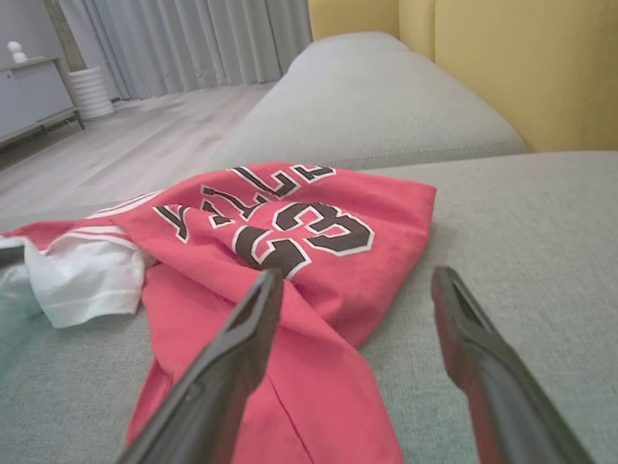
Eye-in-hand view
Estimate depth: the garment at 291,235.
22.4cm
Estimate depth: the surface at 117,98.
389.1cm
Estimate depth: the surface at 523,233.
25.9cm
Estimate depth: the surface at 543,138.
56.4cm
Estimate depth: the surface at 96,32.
360.2cm
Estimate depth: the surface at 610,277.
20.8cm
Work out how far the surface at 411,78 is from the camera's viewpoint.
89.6cm
